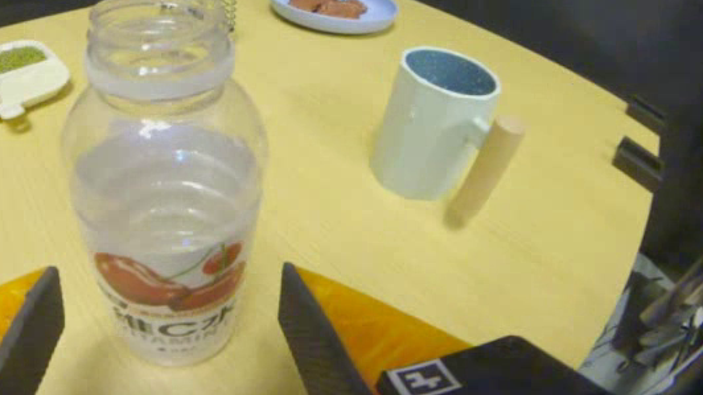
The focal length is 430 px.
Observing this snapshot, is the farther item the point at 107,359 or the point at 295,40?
the point at 295,40

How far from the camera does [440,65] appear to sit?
33.4 cm

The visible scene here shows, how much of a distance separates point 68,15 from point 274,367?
54.2 centimetres

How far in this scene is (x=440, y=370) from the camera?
3.64 inches

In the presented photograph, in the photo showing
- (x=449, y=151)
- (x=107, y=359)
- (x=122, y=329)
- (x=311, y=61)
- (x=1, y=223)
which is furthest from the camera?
(x=311, y=61)

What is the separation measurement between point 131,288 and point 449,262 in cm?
23.7

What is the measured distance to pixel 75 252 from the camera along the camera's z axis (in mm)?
230

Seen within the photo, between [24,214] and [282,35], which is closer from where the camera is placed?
[24,214]

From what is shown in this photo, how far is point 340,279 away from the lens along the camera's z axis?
0.929ft

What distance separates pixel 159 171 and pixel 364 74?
0.409 meters

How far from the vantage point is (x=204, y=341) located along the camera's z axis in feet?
0.603

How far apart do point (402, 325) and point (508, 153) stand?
0.626 feet

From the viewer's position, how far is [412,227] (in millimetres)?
332

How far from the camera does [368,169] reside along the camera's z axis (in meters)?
0.364

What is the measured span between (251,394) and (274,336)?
43 mm

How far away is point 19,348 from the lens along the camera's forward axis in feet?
0.274

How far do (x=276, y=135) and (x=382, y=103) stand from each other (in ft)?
0.428

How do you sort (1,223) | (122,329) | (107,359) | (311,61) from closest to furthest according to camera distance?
(122,329) → (107,359) → (1,223) → (311,61)

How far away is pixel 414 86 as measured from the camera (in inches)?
11.34

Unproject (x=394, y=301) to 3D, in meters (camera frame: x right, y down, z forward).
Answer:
(0.033, 0.078, 0.281)

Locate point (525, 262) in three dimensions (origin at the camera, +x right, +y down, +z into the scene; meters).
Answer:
(0.146, 0.065, 0.332)

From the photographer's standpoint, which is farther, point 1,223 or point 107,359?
point 1,223

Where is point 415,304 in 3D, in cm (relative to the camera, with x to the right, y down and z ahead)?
(4.7, 8.2, 28.3)
